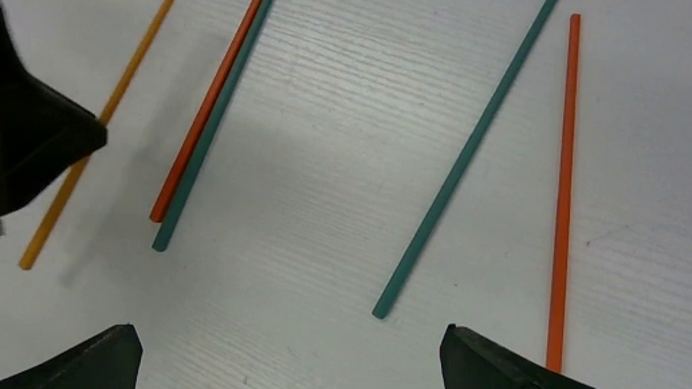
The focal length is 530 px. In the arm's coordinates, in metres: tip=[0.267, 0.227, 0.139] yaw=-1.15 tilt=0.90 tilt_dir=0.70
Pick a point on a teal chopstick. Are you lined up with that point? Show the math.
Teal chopstick: pixel (400, 278)
Spot straight below the gripper: (374, 302)
Offset right in the image ≈ 0.013 m
Offset up in the image ≈ 0.013 m
Image right, in the arm's axes = (cos(yaw), sin(yaw)) = (cos(-1.15), sin(-1.15)) = (0.408, -0.913)
Image up, in the arm's axes = (-sin(yaw), cos(yaw)) = (0.913, 0.408)
Move = offset right · image right + offset up · image up = 0.013 · (0.408, -0.913) + 0.013 · (0.913, 0.408) = (0.017, -0.007) m
Target = tip + move = (0.267, 0.227) + (0.017, -0.007) = (0.284, 0.220) m
Distance to move = √(0.017² + (-0.007)²) = 0.018 m
Lined up (within 0.02 m)? 0.018 < 0.02, so yes
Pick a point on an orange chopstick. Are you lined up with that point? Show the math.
Orange chopstick: pixel (164, 199)
Spot straight below the gripper: (374, 302)
Offset right in the image ≈ -0.126 m
Offset up in the image ≈ 0.060 m
Image right, in the arm's axes = (cos(yaw), sin(yaw)) = (cos(-1.15), sin(-1.15)) = (0.408, -0.913)
Image up, in the arm's axes = (-sin(yaw), cos(yaw)) = (0.913, 0.408)
Move = offset right · image right + offset up · image up = -0.126 · (0.408, -0.913) + 0.060 · (0.913, 0.408) = (0.003, 0.140) m
Target = tip + move = (0.267, 0.227) + (0.003, 0.140) = (0.270, 0.367) m
Distance to move = √(0.003² + 0.140²) = 0.140 m
Lined up (within 0.02 m)? 0.140 ≥ 0.02, so no
